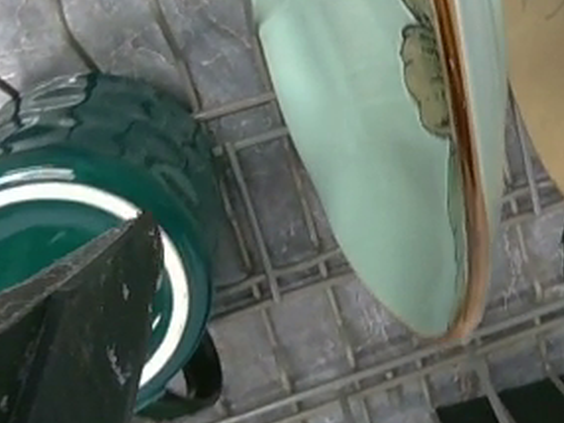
Query: distance from camera to the point at (46, 414)?
Result: 106 millimeters
Query: Using depth, how far is the point at (46, 414) from the point at (392, 408)?
Result: 274 millimeters
Query: Give me the depth of the point at (563, 287).
Result: 350 millimeters
Query: The point at (16, 313) or the point at (26, 54), farther from camera?
Result: the point at (26, 54)
Query: I need to know if the point at (317, 58) is closer than 600 millimeters to the camera. Answer yes or no.
Result: yes
Query: how far is it the point at (563, 287) to the point at (317, 58)
Result: 177 millimeters
Query: How much distance separates the camera from the point at (232, 346)?
Result: 338 millimeters
Query: I want to know how far the point at (392, 408) is from the camera.
Result: 360 millimeters
